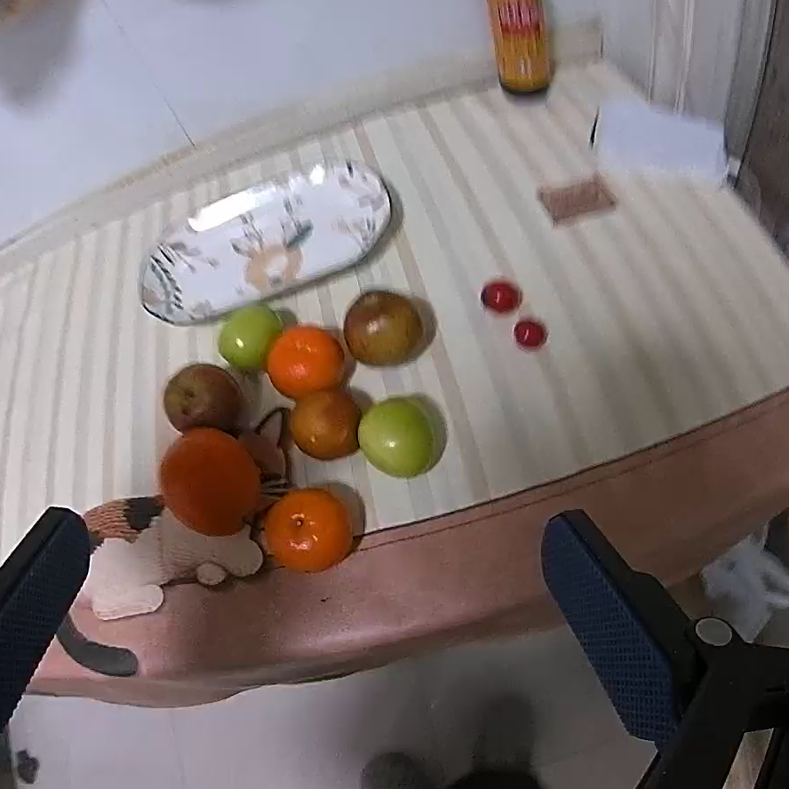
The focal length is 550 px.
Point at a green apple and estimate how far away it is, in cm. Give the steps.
Position in the image: (251, 337)
Edges: (232, 366), (263, 305)
Apparent size = √((263 − 232)² + (366 − 305)²) = 68 px
Actual size ≈ 5.9 cm
Depth = focal length × actual size ÷ apparent size = 550 × 5.9 ÷ 68 = 47.7 cm
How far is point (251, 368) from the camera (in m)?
0.472
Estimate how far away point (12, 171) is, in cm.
60.5
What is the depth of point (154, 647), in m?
0.397
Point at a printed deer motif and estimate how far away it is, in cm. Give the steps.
Position in the image: (269, 251)
Edges: (248, 260), (309, 235)
Apparent size = √((309 − 248)² + (260 − 235)²) = 66 px
Actual size ≈ 6.9 cm
Depth = focal length × actual size ÷ apparent size = 550 × 6.9 ÷ 66 = 57.5 cm
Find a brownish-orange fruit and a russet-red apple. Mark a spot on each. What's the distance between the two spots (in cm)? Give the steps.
Brownish-orange fruit: at (324, 424), depth ≈ 39.9 cm
Russet-red apple: at (385, 328), depth ≈ 43.7 cm
Difference in the image plane ≈ 8.7 cm
Depth difference = 43.7 − 39.9 = 3.8 cm
Total distance = √(difference in the image plane² + depth difference²) = √(8.7² + 3.8²) = 9.5 cm
